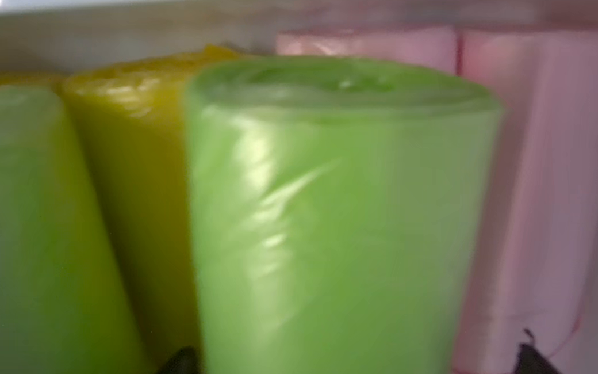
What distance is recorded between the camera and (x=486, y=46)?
8.3 cm

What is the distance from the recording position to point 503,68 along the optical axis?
8.2 centimetres

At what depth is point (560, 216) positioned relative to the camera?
0.092m

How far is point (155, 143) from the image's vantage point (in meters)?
0.084

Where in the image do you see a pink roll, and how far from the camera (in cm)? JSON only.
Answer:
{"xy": [543, 206], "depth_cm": 9.1}

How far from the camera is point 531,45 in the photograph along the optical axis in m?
0.078

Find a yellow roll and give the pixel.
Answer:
(137, 152)

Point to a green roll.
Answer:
(336, 234)

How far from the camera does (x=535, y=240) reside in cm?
9.5

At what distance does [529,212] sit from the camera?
92mm

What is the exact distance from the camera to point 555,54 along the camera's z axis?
7.7cm
